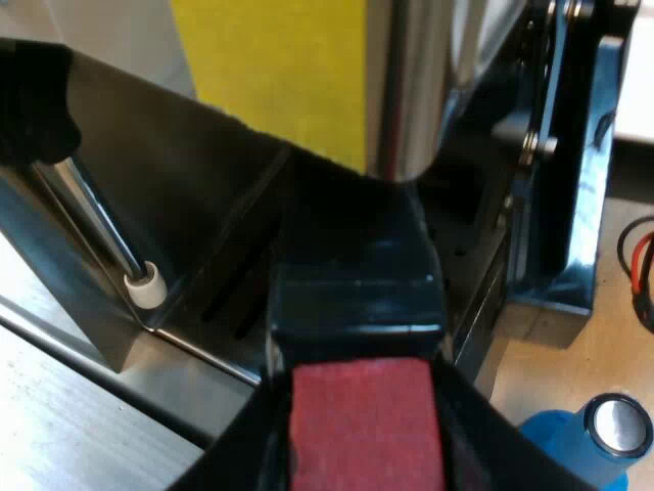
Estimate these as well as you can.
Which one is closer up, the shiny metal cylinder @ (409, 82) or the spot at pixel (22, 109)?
The shiny metal cylinder @ (409, 82), by the look of it.

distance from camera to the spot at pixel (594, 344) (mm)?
It's 312 mm away.

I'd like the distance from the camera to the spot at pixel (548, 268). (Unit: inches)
Roughly 6.3 in from the viewpoint.

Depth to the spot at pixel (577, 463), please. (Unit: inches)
9.2 in, roughly.

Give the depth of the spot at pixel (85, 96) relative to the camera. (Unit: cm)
About 17.6 cm from the camera.

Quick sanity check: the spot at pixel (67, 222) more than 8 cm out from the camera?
yes

